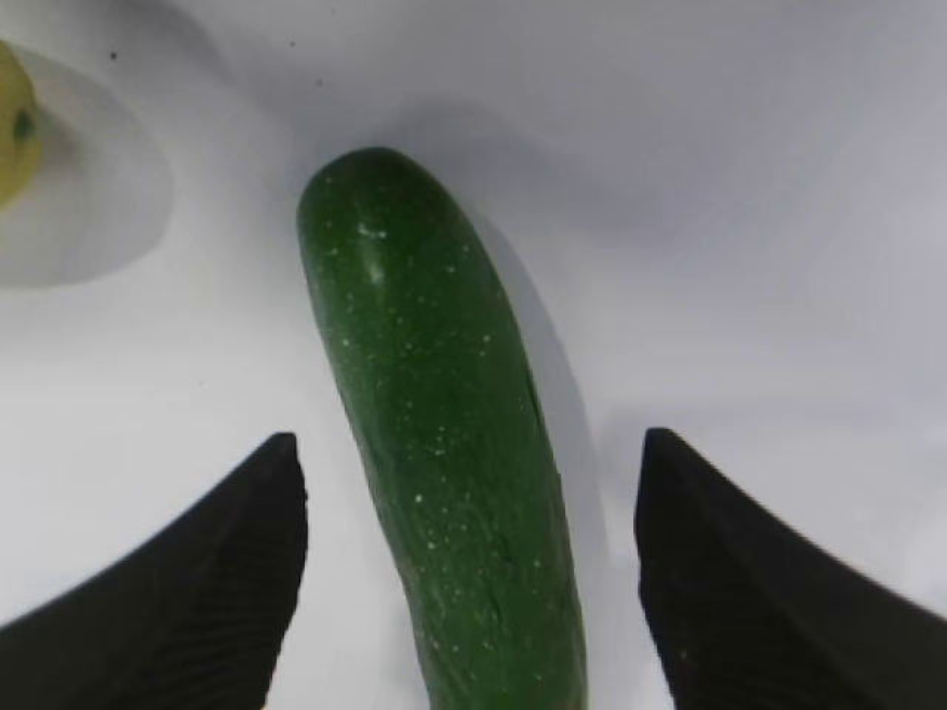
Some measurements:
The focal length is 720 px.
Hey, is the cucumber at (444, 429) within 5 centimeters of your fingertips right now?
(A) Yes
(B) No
A
